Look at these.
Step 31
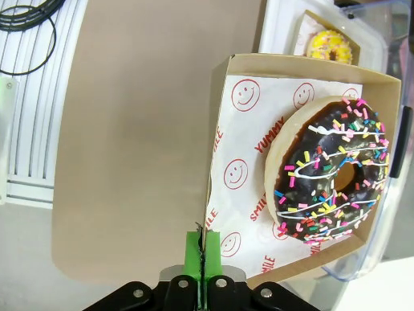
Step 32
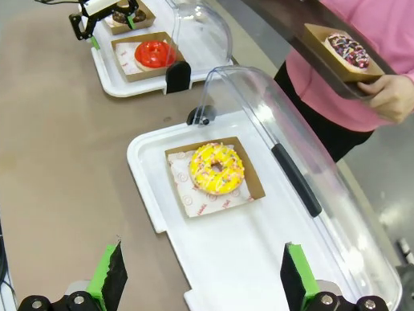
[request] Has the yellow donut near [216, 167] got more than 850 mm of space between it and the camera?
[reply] No
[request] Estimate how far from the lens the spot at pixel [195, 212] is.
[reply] Approximately 472 mm
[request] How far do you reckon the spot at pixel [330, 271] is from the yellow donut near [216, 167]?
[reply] Approximately 279 mm
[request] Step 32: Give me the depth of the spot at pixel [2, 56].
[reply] Approximately 604 mm
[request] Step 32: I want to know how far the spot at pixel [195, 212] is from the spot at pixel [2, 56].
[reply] Approximately 652 mm
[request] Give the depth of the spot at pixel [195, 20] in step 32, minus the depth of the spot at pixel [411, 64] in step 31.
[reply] 222 mm
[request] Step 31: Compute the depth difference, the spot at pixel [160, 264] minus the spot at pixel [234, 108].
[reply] Approximately 286 mm
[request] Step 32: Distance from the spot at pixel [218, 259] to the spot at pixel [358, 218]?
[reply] Approximately 225 mm
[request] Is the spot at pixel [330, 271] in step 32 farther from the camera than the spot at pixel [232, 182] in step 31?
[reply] Yes
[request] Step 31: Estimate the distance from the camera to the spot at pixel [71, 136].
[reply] Approximately 363 mm
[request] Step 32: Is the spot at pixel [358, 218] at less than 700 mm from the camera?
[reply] Yes
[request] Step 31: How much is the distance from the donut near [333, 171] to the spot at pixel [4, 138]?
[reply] Approximately 522 mm
